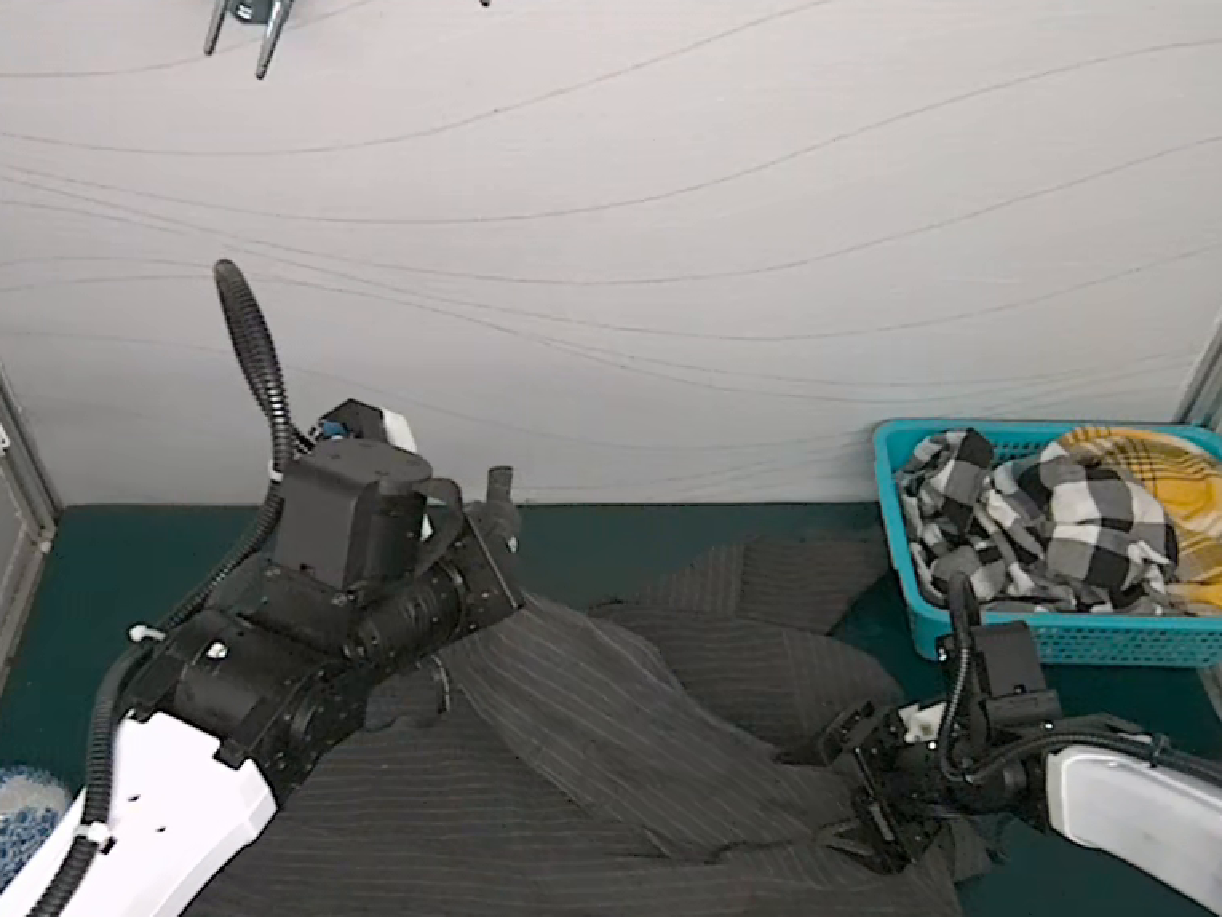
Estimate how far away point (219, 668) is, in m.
0.506
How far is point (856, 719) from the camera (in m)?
0.882
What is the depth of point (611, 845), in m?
0.973
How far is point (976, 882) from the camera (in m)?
0.967
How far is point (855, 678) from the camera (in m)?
1.080
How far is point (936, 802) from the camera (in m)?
0.811
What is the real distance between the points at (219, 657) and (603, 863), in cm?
51.3
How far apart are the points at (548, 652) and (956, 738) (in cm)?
29.3
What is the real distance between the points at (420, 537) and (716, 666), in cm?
58.8
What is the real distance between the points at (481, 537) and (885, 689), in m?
0.567
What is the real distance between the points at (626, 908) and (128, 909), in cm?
54.5
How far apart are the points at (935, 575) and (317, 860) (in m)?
0.623
